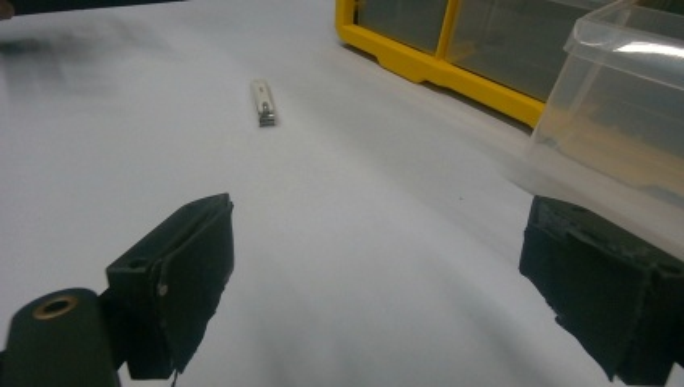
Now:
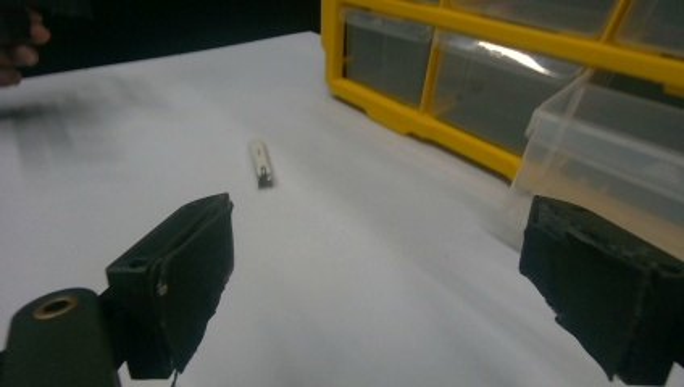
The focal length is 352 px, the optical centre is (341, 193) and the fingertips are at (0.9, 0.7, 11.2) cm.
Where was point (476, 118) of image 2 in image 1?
[498, 63]
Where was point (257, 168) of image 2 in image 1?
[258, 105]
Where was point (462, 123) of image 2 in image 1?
[482, 69]
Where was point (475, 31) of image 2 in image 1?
out of view
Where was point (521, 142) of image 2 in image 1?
[547, 88]
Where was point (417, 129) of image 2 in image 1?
[432, 76]
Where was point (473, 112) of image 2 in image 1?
[495, 56]
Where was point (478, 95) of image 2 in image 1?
[500, 45]
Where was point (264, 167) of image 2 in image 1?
[266, 104]
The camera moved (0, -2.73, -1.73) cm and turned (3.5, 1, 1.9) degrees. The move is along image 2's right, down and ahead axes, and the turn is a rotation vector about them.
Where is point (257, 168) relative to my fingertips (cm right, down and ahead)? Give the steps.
In image 1: (258, 105)
Lens distortion: small
Without the rotation = (258, 105) rotated by (-3.5, -1, -1.9) degrees = (250, 130)
Disparity in y = 130 - 168 = -38 px
Pixels from centre = 130 - 193 = -63 px
Depth = (focal length × move down - pixels from centre × move ahead) / disparity = (352 × (-2.73) - (-63) × (-1.73)) / (-38) = (-960.96 - 108.99) / (-38) = -1069.95 / (-38) = 28.2 cm
Right of the camera = (x - centre x) × depth / focal length = (257 - 341) × 28.2 / 352 = -6.7 cm
Down from the camera = (y - centre y) × depth / focal length = (168 - 193) × 28.2 / 352 = -2.0 cm
From the fingertips = (right, down, depth) - fingertips = (-6.7, -2.0, 28.2) - (0.9, 0.7, 11.2) = (-7.6, -2.7, 17.0) cm
Between the fingers? no
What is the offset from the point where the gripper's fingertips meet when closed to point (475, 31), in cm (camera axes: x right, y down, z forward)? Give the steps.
In image 1: out of view, so can't triangulate
Estimated depth ≈ 27.2 cm
Right of the camera = (x - centre x) × depth / focal length = (475 - 341) × 27.2 / 352 = 10.4 cm
Down from the camera = (y - centre y) × depth / focal length = (31 - 193) × 27.2 / 352 = -12.5 cm
From the fingertips = (right, down, depth) - fingertips = (10.4, -12.5, 27.2) - (0.9, 0.7, 11.2) = (9.5, -13.2, 16.0) cm
Between the fingers? no
